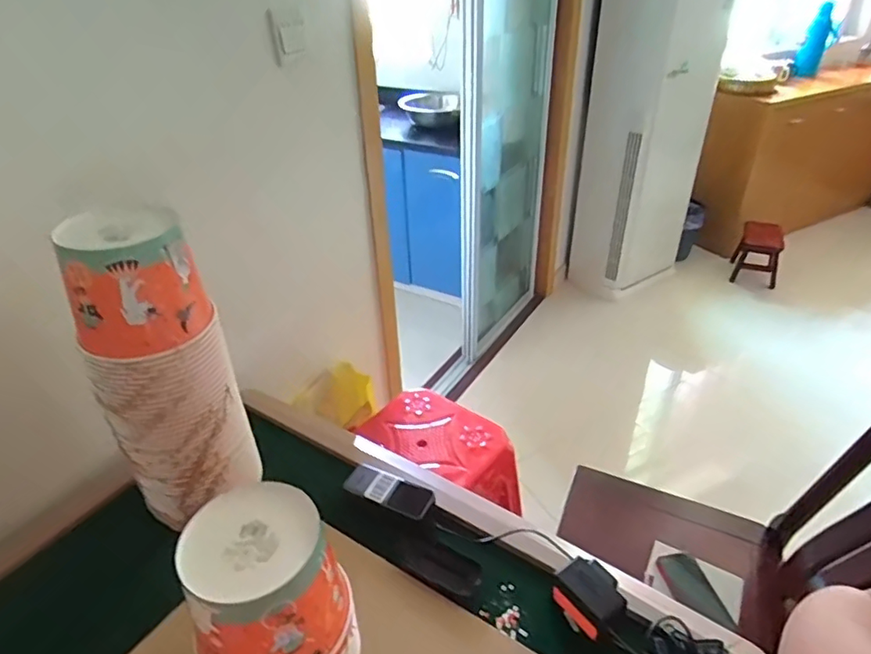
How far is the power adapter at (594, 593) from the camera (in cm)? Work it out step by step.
Opposite edges: (562, 568), (615, 621)
Actual size ≈ 8.7 cm
Size in pixels = √((615 - 562)² + (621 - 568)²) = 75 px
Focal length ≈ 550 px
Depth = focal length · actual size / size in pixels = 550 · 8.7 / 75 = 63.8 cm
